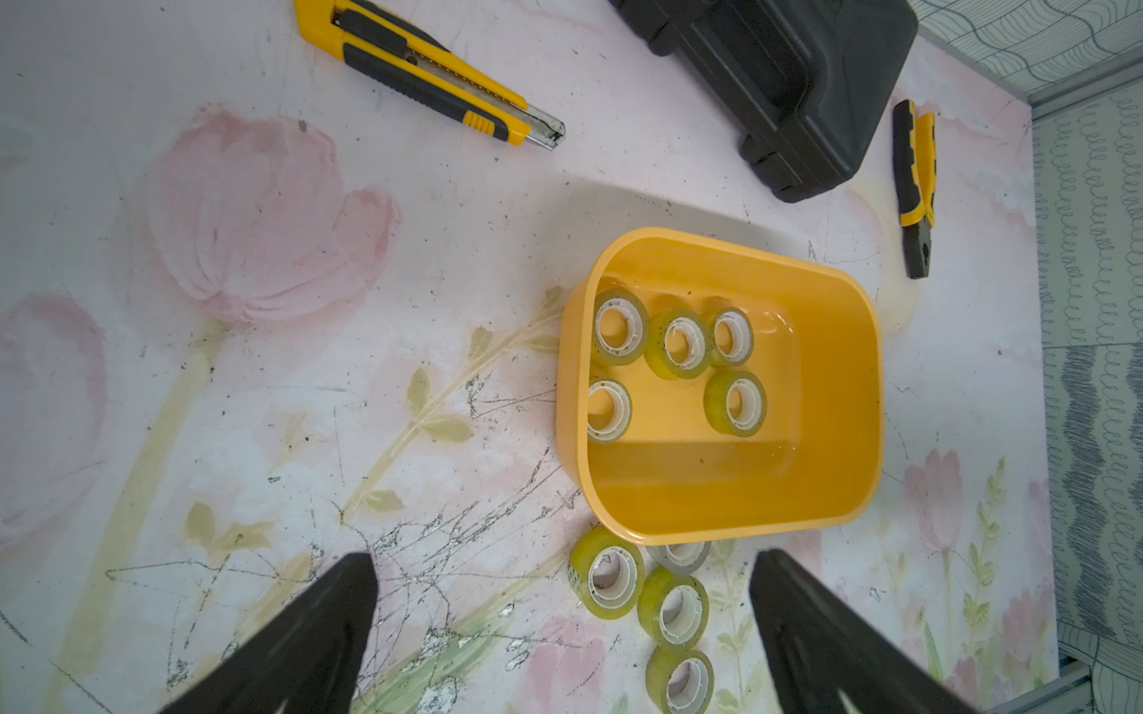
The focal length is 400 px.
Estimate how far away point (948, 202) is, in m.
0.449
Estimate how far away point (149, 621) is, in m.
0.184
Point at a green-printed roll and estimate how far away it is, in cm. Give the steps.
Location: (600, 548)
Opposite edges: (570, 553), (638, 595)
Apparent size = sqrt((638 - 570)^2 + (595 - 553)^2) = 80 px
True size ≈ 5.1 cm
Depth = focal length * true size / apparent size = 400 * 5.1 / 80 = 25.5 cm
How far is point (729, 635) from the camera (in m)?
0.302
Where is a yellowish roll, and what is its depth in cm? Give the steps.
Location: (700, 682)
Opposite edges: (645, 680), (713, 680)
Apparent size = 713 - 645 = 68 px
True size ≈ 4.7 cm
Depth = focal length * true size / apparent size = 400 * 4.7 / 68 = 27.6 cm
